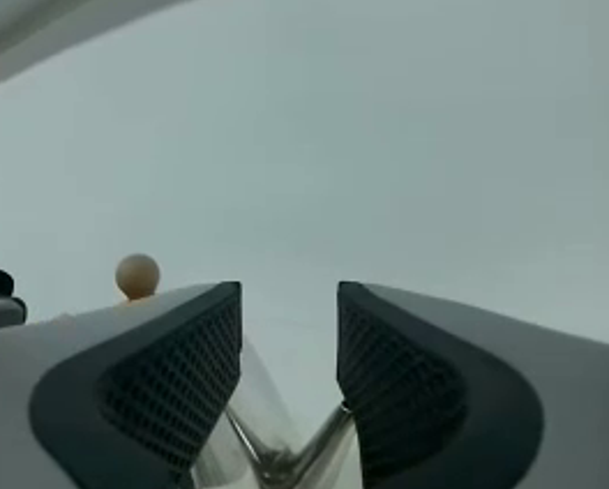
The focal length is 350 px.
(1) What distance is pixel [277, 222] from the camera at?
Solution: About 52.6 cm
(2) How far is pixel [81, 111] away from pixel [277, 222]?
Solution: About 52.4 cm
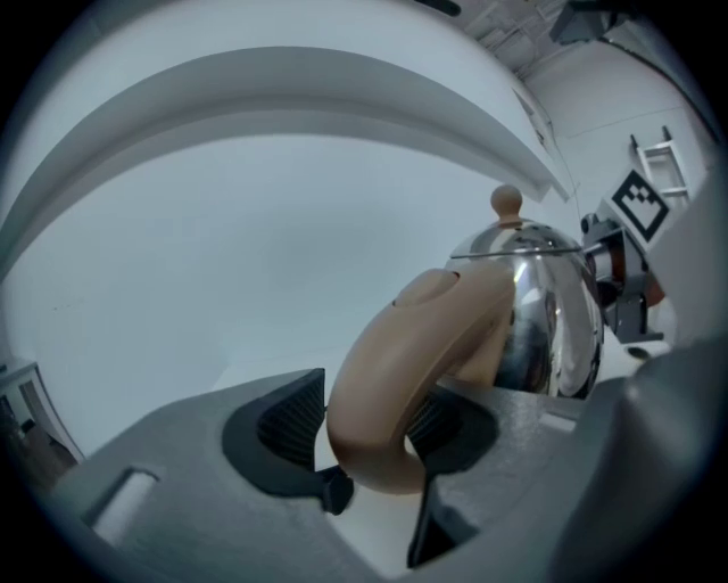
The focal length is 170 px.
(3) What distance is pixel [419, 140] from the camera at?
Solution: About 43.3 cm
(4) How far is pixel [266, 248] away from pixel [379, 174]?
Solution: About 33.4 cm
